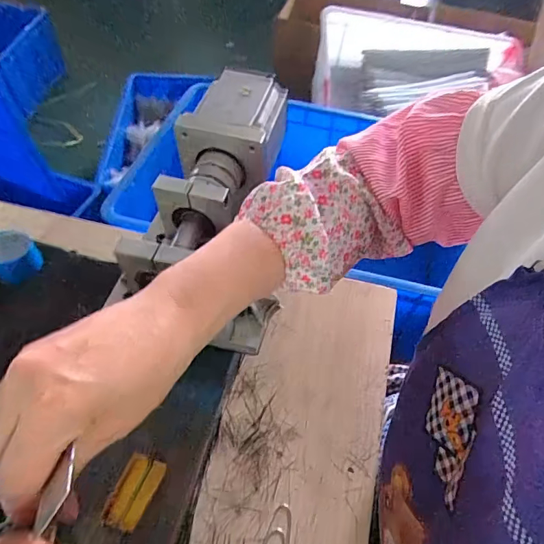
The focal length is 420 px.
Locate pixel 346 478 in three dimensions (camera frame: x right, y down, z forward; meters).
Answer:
(0.071, 0.198, 0.385)

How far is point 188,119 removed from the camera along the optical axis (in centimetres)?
39.2

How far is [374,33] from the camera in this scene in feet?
4.160

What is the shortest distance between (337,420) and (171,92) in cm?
150.6

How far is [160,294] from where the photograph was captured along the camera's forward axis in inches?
9.89

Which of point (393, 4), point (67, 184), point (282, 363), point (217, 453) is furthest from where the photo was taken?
point (393, 4)

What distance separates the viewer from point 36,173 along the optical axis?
1.217 metres

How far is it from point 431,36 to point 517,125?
1191mm

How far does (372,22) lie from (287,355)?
1168mm

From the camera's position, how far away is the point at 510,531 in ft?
0.553

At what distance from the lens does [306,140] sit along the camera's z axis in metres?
0.918

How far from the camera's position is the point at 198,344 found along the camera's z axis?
9.56 inches

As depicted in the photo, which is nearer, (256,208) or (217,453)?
(256,208)

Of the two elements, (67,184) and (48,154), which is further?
(48,154)

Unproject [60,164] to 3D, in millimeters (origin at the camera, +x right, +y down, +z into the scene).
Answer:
(-814, -412, 1746)

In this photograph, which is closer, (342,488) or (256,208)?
(256,208)

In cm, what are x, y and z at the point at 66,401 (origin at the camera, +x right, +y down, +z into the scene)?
(-9.2, 5.9, 19.5)

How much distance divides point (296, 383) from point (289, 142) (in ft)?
2.049

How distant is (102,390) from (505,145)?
0.260 m

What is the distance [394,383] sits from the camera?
482 millimetres

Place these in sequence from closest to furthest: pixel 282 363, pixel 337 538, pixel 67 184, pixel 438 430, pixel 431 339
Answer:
pixel 438 430, pixel 431 339, pixel 337 538, pixel 282 363, pixel 67 184

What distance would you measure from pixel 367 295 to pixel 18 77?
1823mm

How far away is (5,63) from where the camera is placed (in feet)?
5.609
